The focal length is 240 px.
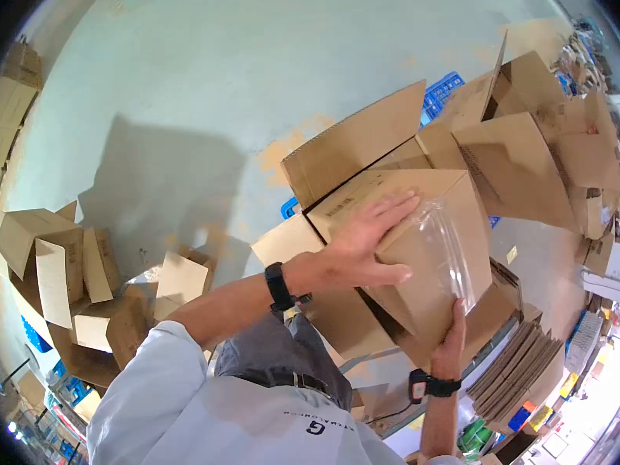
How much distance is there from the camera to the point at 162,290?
1032mm

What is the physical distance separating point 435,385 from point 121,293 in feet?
5.19

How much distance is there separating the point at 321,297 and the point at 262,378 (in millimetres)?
335

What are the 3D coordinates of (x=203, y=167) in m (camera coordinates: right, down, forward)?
(-0.539, -0.329, 1.084)

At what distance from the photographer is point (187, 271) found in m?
1.03

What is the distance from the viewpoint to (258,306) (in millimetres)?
278

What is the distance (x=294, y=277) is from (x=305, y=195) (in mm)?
267

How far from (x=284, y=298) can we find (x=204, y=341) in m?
0.12

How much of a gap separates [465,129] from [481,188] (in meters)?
0.28

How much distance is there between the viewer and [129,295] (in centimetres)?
110.3

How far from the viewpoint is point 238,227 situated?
4.210 ft

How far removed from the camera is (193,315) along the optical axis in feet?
0.84

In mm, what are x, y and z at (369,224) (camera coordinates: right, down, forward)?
(73, -11, 289)

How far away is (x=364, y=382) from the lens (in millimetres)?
1555

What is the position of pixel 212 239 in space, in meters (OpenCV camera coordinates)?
(-0.551, 0.038, 1.271)

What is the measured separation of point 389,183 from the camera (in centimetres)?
42.3

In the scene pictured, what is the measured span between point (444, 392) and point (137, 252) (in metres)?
1.50

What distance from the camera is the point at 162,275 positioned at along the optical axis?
3.343 feet
